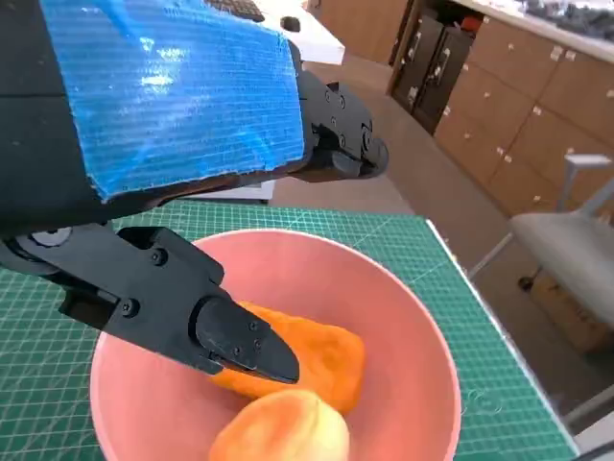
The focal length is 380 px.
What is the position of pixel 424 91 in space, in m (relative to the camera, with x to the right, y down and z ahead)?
(0.902, -1.072, 2.846)

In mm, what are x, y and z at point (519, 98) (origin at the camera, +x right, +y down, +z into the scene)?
(1116, -701, 1947)

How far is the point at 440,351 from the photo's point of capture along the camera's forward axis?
0.224 m

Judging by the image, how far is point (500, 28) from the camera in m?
2.093

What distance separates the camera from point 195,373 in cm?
24.9

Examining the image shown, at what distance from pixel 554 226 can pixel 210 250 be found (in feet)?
4.254

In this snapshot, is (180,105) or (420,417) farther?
(420,417)

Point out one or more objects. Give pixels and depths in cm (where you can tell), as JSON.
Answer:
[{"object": "round bread roll", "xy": [284, 432]}, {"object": "pink bowl", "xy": [402, 335], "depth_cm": 25.3}, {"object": "grey chair", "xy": [565, 249], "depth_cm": 112.0}]

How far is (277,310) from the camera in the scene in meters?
0.304

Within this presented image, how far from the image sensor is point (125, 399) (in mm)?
178

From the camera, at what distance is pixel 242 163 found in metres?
0.075

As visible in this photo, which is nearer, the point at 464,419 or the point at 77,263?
the point at 77,263

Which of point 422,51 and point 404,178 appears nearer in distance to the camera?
point 404,178

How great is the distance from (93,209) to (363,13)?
3.819m

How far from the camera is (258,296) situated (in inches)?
11.74

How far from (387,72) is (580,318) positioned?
275.8 cm

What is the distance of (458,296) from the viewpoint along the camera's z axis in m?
0.411

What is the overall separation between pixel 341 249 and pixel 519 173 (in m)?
2.000
